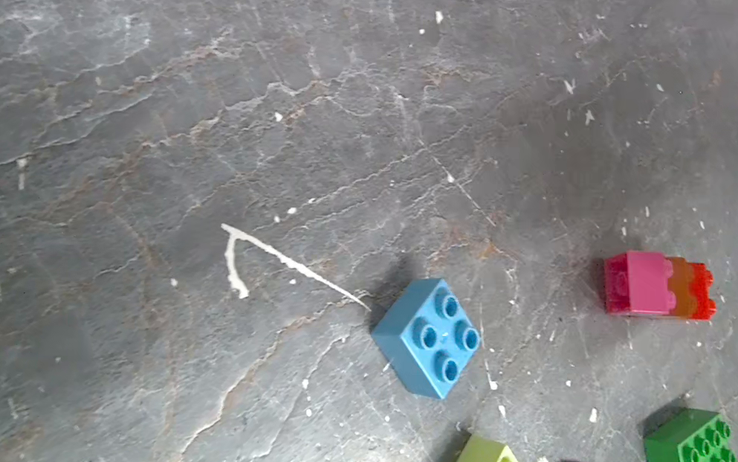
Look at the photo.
greater camera distance (the spot at pixel x=661, y=454, the spot at pixel x=430, y=244):
the spot at pixel x=661, y=454
depth of the spot at pixel x=15, y=326:
0.130 metres
sensor-to-spot at pixel x=451, y=1 distance:
0.259 metres
deeper object, the spot at pixel x=145, y=306 vs the spot at pixel x=640, y=269:
the spot at pixel x=640, y=269
depth of the spot at pixel x=250, y=379:
0.170 metres
